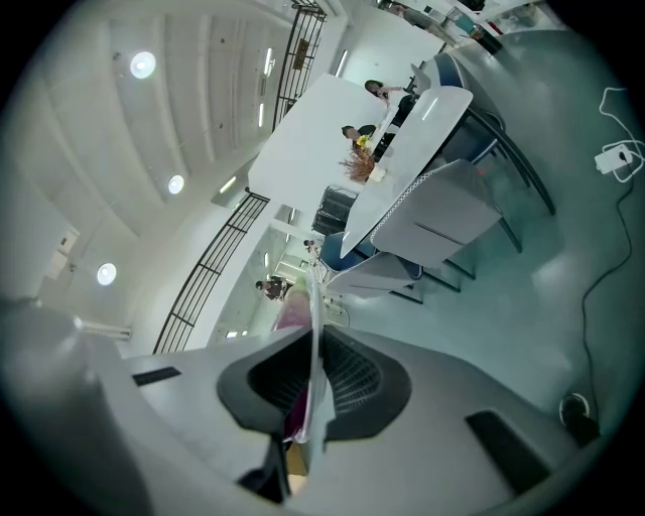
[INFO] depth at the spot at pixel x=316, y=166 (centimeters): 378
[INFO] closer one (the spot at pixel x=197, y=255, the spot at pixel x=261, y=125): spot at pixel x=197, y=255
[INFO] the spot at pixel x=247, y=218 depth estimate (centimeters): 486
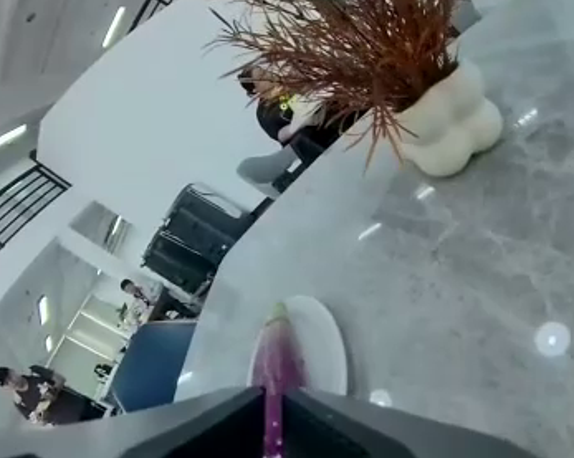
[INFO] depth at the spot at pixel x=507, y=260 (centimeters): 14
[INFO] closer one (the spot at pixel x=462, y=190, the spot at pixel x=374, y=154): spot at pixel x=462, y=190
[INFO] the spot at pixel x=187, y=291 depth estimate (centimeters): 365
